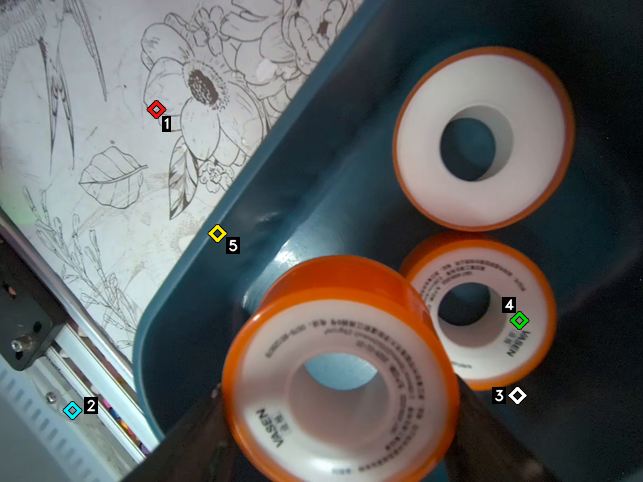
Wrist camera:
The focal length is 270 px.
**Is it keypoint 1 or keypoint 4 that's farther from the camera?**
Keypoint 1

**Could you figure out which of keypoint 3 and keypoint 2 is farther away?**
Keypoint 2

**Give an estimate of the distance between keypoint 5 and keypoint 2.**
~25.6 centimeters

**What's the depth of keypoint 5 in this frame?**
~10.9 centimeters

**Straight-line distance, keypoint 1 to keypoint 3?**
~26.7 centimeters

